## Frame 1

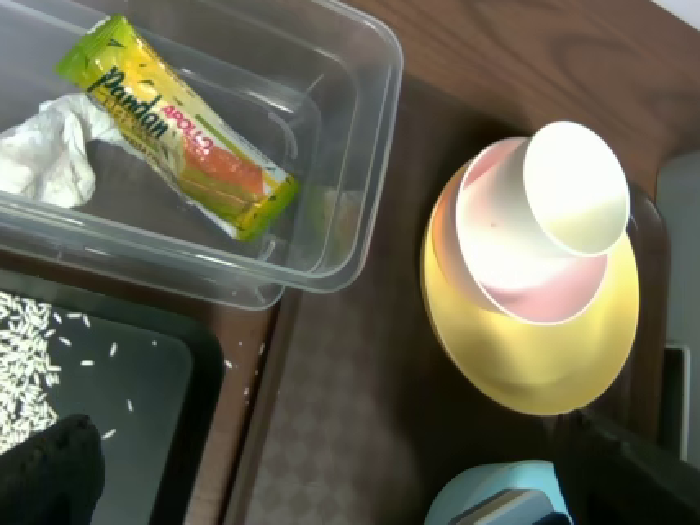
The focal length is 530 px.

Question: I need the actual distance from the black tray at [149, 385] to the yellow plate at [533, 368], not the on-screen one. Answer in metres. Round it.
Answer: 0.26

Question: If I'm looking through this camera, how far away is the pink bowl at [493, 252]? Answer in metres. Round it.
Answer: 0.34

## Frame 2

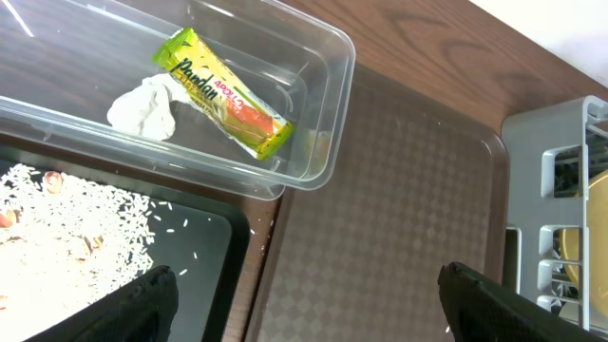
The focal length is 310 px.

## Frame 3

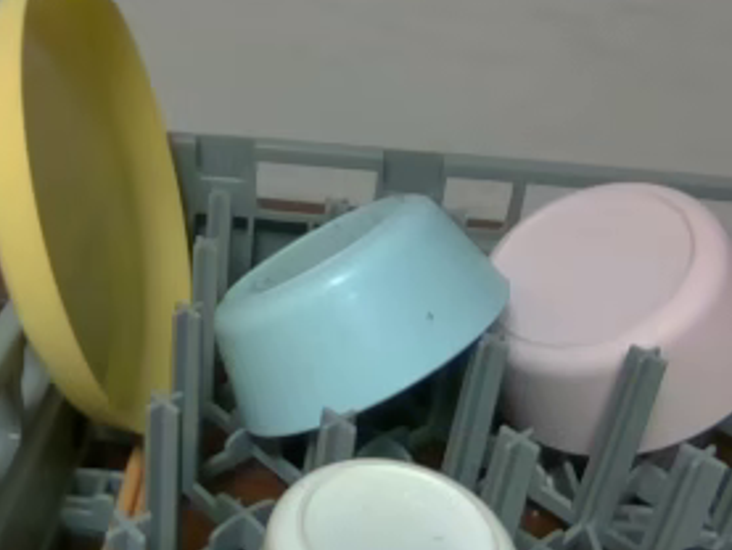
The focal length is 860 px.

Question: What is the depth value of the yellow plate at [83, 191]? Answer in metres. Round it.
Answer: 0.34

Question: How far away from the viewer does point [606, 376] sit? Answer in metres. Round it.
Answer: 0.33

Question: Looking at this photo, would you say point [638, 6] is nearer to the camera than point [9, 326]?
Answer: Nope

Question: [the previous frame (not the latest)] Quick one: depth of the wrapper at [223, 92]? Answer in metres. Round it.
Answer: 0.29

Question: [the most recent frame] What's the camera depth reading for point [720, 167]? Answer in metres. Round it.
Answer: 0.62

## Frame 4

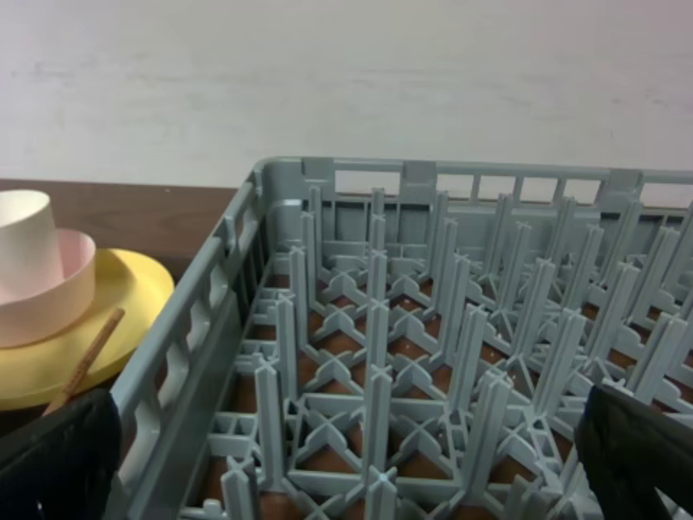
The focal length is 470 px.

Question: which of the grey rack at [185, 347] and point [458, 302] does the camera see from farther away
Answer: point [458, 302]

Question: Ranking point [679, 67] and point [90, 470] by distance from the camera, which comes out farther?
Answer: point [679, 67]

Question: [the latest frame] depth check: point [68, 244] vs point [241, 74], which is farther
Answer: point [241, 74]

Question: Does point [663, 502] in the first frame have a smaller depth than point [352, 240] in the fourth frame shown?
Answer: Yep

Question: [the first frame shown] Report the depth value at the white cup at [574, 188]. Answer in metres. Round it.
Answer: 0.31

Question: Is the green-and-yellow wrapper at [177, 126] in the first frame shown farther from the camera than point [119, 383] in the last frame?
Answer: Yep

